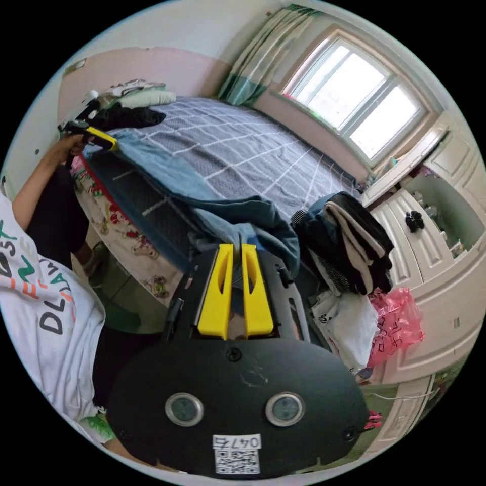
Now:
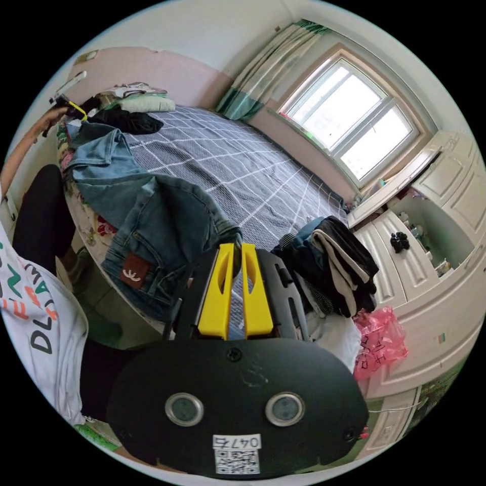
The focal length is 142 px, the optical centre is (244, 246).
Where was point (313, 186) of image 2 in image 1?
[324, 166]
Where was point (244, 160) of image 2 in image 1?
[251, 142]
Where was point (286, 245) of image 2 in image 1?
[298, 221]
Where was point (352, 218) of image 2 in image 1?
[365, 198]
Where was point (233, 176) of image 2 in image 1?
[240, 159]
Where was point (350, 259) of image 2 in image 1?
[364, 232]
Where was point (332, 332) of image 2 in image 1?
[348, 310]
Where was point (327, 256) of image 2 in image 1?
[340, 229]
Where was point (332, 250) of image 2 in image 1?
[346, 223]
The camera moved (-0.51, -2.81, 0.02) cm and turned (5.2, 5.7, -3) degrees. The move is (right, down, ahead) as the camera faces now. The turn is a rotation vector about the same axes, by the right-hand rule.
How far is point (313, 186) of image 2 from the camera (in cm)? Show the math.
Match in image 1: (324, 166)
Lens distortion: too large to triangulate
Depth by eye: about 151.0 cm
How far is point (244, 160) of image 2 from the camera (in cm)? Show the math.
Match in image 1: (251, 142)
Lens distortion: too large to triangulate
Depth by eye: about 84.9 cm
